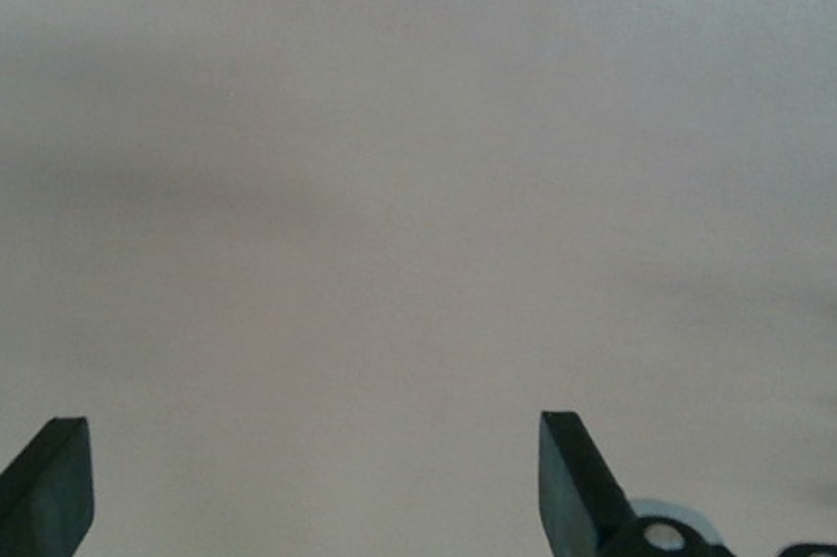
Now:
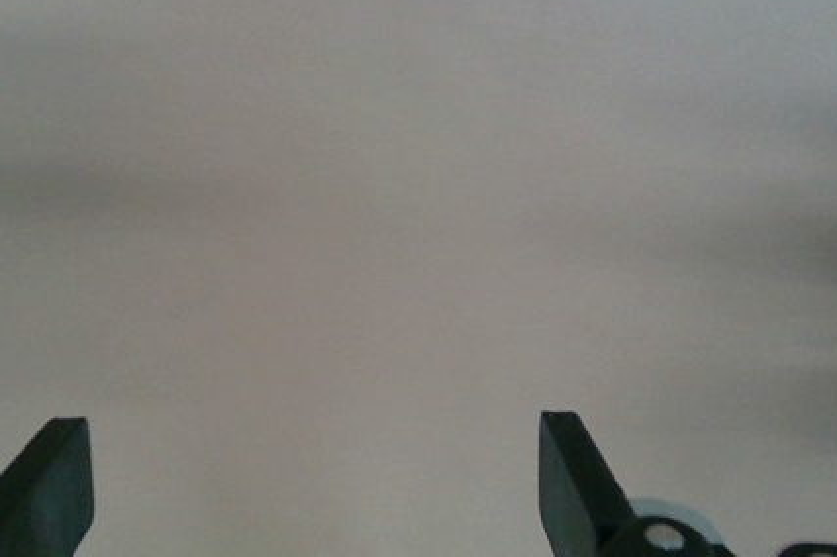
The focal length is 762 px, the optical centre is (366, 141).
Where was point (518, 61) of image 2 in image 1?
[508, 83]
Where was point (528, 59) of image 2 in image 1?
[518, 82]
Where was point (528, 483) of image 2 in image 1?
[494, 508]
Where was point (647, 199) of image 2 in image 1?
[632, 232]
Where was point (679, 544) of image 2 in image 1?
on the gripper
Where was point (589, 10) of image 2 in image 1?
[582, 39]
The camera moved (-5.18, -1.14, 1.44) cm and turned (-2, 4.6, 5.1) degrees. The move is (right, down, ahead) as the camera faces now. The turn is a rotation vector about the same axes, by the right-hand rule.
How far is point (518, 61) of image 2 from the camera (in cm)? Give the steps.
Same point in image 1: (508, 83)
Lens distortion: small
Without the rotation = (508, 83) rotated by (2, -4.6, -5.1) degrees = (439, 47)
Parallax in x = 439 − 518 = -79 px
Pixels from centre = 439 − 366 = 73 px
Depth = (focal length × move right − pixels from centre × move ahead) ÷ parallax = (762 × (-5.18) − 73 × 1.44) ÷ (-79) = (-3947.16 − 105.12) ÷ (-79) = -4052.28 ÷ (-79) = 51.3 cm
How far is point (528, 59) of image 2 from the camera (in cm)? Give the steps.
Same point in image 1: (518, 82)
Lens distortion: small
Without the rotation = (518, 82) rotated by (2, -4.6, -5.1) degrees = (449, 46)
Parallax in x = 449 − 528 = -79 px
Pixels from centre = 449 − 366 = 83 px
Depth = (focal length × move right − pixels from centre × move ahead) ÷ parallax = (762 × (-5.18) − 83 × 1.44) ÷ (-79) = (-3947.16 − 119.52) ÷ (-79) = -4066.68 ÷ (-79) = 51.5 cm
